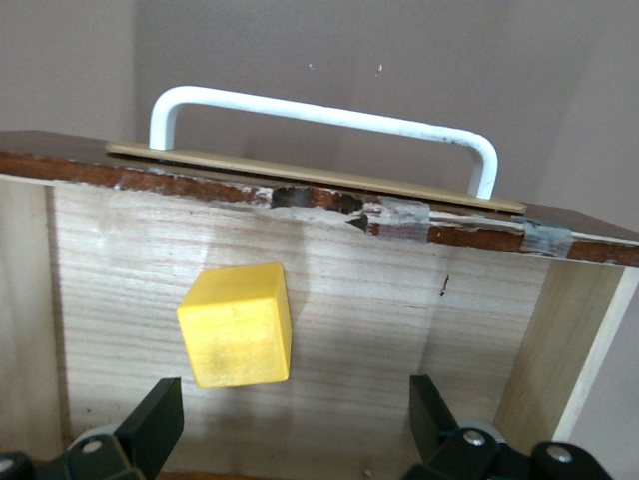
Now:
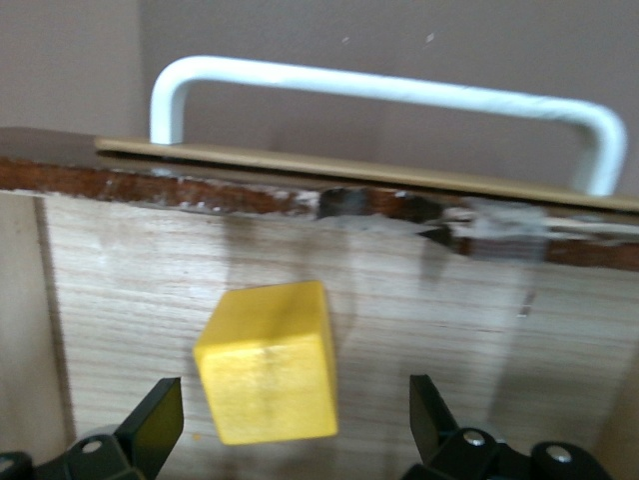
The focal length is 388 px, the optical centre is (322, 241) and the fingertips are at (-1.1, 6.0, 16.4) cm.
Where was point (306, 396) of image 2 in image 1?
[264, 347]
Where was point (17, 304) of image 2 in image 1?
[28, 276]
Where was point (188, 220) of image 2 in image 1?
[174, 211]
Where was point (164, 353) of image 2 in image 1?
[149, 322]
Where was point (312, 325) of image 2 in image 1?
[270, 292]
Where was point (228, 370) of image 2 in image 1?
[203, 326]
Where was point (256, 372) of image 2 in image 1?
[225, 328]
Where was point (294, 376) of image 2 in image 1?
[255, 331]
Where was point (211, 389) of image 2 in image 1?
[190, 341]
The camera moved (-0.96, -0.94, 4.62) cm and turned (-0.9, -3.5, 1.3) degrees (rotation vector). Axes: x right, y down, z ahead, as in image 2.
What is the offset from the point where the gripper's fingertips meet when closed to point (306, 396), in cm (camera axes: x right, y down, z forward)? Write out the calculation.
In image 1: (264, 347)
Lens distortion: small
Without the rotation = (264, 347) rotated by (0.9, 3.5, -1.3) degrees = (291, 341)
Parallax in y = 341 - 396 = -55 px
Pixels from centre = 341 - 241 = 100 px
Depth = (focal length × move down - pixels from centre × move ahead) / parallax = (388 × (-0.94) - 100 × 4.62) / (-55) = (-364.72 - 462) / (-55) = -826.72 / (-55) = 15.0 cm
Right of the camera = (x - centre x) × depth / focal length = (306 - 322) × 15.0 / 388 = -0.6 cm
Down from the camera = (y - centre y) × depth / focal length = (396 - 241) × 15.0 / 388 = 6.0 cm
Offset = (right, down, depth) - fingertips = (-0.6, 6.0, 15.0) - (-1.1, 6.0, 16.4) = (0.5, 0.0, -1.4) cm
If I closed now, would that point be between the fingertips? yes
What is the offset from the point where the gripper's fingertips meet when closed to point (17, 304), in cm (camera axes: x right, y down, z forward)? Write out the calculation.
In image 1: (28, 276)
Lens distortion: small
Without the rotation = (28, 276) rotated by (0.9, 3.5, -1.3) degrees = (65, 275)
Parallax in x = 65 - 17 = 48 px
Pixels from centre = 65 - 322 = -257 px
Depth = (focal length × move right - pixels from centre × move ahead) / parallax = (388 × (-0.96) - (-257) × 4.62) / 48 = (-372.48 - (-1187.34)) / 48 = 814.86 / 48 = 17.0 cm
Right of the camera = (x - centre x) × depth / focal length = (17 - 322) × 17.0 / 388 = -13.4 cm
Down from the camera = (y - centre y) × depth / focal length = (304 - 241) × 17.0 / 388 = 2.8 cm
Offset = (right, down, depth) - fingertips = (-13.4, 2.8, 17.0) - (-1.1, 6.0, 16.4) = (-12.3, -3.2, 0.6) cm
If I closed now, would that point be between the fingertips? no
